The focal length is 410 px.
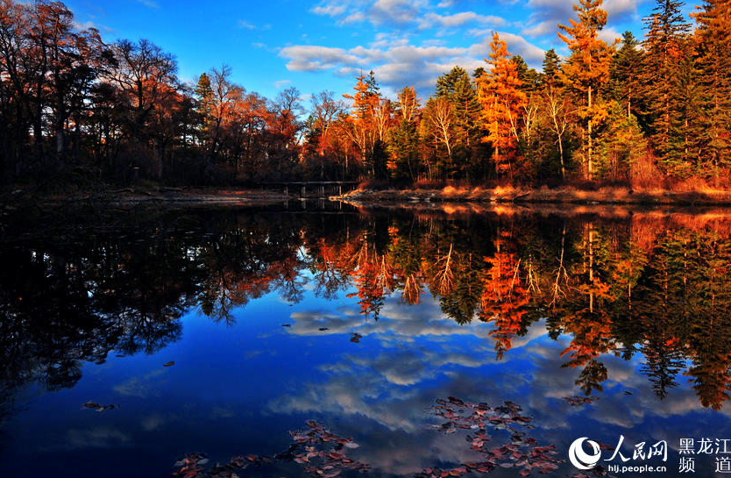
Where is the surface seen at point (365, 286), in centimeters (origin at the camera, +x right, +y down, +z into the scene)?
(-1, 128, 1107)

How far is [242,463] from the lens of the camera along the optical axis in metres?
3.76

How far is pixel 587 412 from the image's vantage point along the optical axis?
181 inches

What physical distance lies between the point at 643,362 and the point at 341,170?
71801mm

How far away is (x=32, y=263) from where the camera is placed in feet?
43.8

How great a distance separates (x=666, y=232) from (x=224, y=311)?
1996 centimetres

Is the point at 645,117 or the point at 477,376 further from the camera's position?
the point at 645,117

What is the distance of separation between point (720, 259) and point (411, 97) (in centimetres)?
6674

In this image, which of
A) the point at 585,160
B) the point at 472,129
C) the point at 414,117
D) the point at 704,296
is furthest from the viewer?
the point at 414,117

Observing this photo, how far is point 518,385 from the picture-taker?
5310 mm

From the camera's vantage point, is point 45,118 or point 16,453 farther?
point 45,118

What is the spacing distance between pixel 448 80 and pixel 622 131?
33.6 m

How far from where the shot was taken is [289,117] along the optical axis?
73564mm

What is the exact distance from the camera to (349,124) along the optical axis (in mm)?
75267

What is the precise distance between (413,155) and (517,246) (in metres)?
46.4

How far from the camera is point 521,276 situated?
1108cm

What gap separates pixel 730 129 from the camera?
37581mm

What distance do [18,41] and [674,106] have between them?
61.7 meters

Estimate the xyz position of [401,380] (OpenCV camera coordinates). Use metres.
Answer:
(0.49, 1.91, 5.53)

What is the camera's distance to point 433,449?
156 inches

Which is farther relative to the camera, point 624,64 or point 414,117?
point 414,117

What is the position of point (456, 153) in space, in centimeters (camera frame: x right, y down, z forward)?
(1206, -1143, 5458)

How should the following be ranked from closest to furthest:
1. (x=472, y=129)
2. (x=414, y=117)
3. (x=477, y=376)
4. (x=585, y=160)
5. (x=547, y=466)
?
(x=547, y=466), (x=477, y=376), (x=585, y=160), (x=472, y=129), (x=414, y=117)
